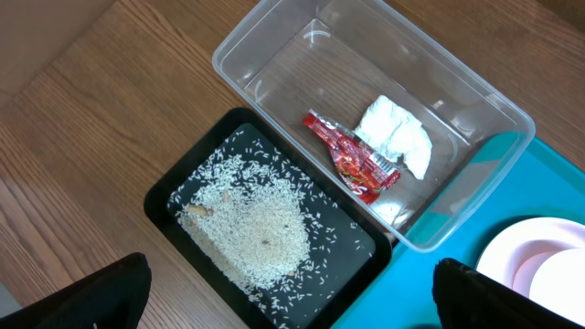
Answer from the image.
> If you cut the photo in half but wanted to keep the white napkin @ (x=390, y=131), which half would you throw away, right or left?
left
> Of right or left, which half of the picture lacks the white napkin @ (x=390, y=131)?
left
